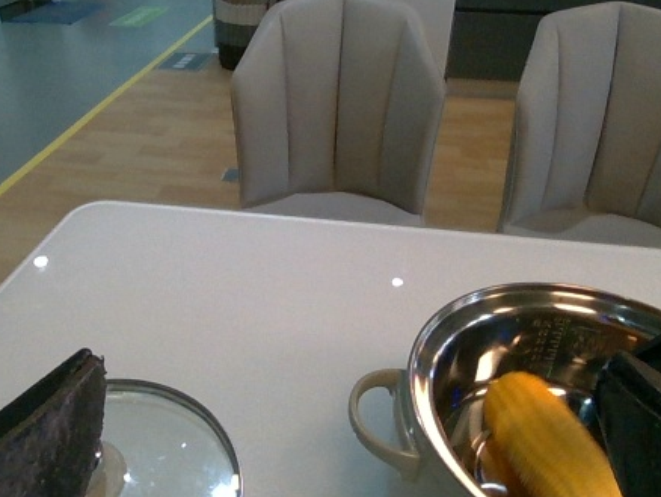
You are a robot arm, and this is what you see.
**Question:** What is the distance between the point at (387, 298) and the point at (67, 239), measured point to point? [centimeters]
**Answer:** 42.8 cm

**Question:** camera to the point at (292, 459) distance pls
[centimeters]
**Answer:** 50.4 cm

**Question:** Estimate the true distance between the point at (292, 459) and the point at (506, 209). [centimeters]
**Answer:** 109.1 cm

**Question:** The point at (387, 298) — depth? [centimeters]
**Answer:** 70.6 cm

